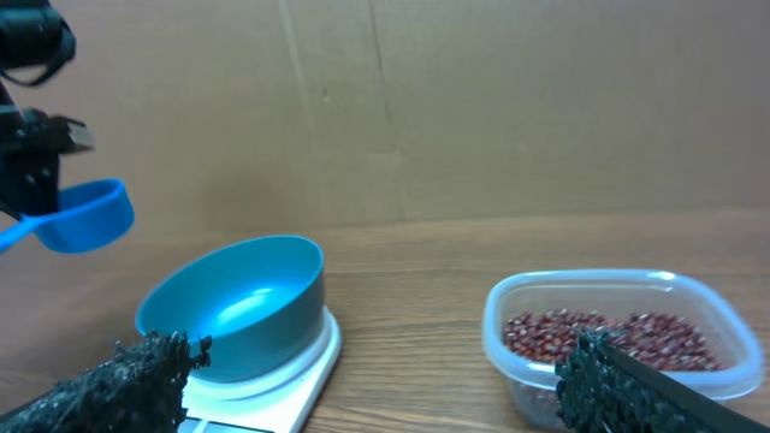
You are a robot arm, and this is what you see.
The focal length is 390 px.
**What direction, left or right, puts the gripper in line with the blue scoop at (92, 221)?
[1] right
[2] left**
[2] left

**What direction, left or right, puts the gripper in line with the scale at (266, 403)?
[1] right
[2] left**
[2] left

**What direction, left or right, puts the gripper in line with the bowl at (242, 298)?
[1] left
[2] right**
[1] left

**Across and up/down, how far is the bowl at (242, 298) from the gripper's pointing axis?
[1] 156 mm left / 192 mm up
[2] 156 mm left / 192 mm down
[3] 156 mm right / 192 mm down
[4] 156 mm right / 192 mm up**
[2] 156 mm left / 192 mm down

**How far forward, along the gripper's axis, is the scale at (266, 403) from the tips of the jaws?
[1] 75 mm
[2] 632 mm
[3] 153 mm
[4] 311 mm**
[3] 153 mm

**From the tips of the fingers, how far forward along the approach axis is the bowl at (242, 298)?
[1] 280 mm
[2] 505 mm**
[1] 280 mm

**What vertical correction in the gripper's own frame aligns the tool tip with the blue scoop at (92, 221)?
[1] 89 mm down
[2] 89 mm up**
[1] 89 mm down

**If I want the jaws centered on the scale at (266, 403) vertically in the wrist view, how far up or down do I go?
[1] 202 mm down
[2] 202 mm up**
[1] 202 mm down

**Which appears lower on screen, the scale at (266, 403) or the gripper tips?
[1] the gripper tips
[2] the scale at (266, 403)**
[2] the scale at (266, 403)

